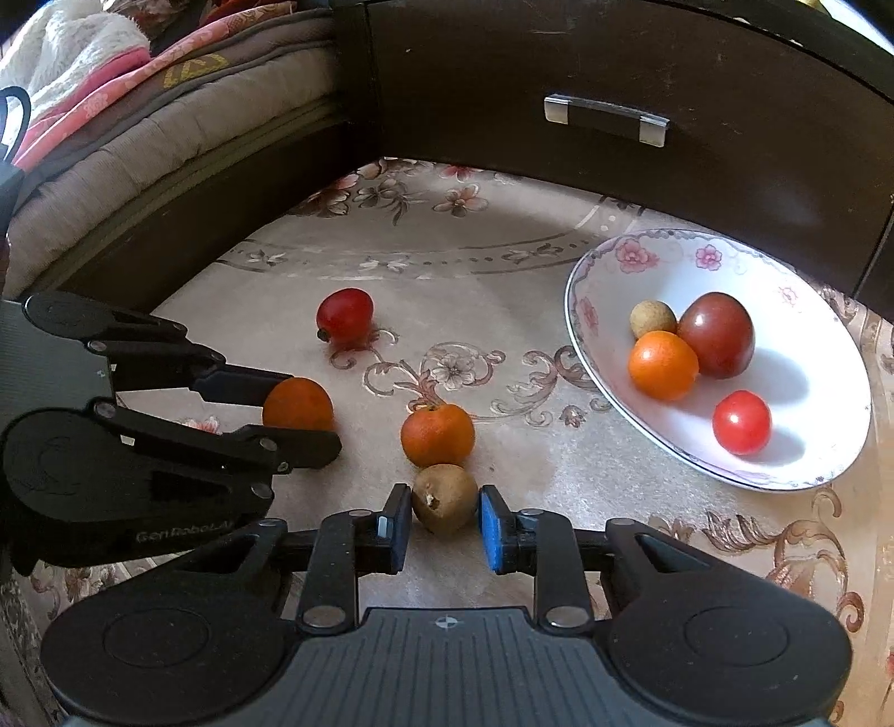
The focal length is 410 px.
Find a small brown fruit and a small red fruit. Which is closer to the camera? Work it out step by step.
Small brown fruit: at (445, 490), depth: about 13.4 cm
Small red fruit: at (346, 314), depth: about 22.1 cm
Depths: 13.4 < 22.1
Closer: small brown fruit
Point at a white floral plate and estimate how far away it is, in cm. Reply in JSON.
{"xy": [656, 268], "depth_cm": 23.2}
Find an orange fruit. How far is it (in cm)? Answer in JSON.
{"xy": [662, 364], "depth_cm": 16.8}
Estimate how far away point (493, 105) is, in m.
0.281
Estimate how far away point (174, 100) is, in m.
0.228
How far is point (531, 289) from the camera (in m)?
0.253
